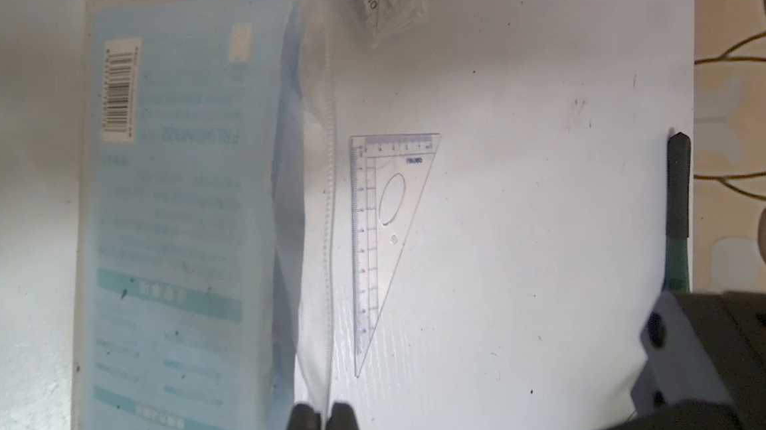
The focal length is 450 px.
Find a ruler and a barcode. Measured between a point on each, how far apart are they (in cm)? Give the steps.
Ruler: pixel (388, 158), depth ≈ 23.9 cm
Barcode: pixel (123, 48), depth ≈ 14.0 cm
Gap in the image plane ≈ 10.3 cm
Depth gap = 23.9 − 14.0 = 9.9 cm
Straight-line distance = √(gap in the image plane² + depth gap²) = √(10.3² + 9.9²) = 14.3 cm
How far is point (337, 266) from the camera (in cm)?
22.2
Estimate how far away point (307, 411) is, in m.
0.090
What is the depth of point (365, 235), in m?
0.232
